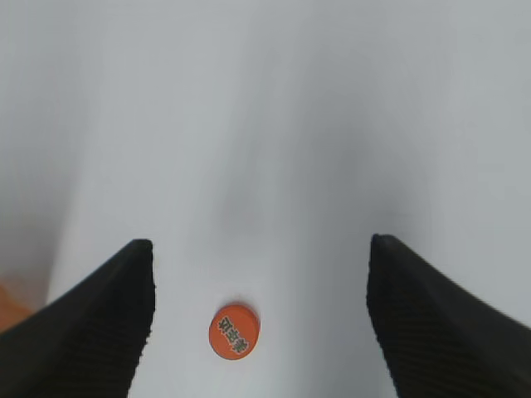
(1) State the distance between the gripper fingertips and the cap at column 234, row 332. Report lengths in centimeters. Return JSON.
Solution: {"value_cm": 13.6}
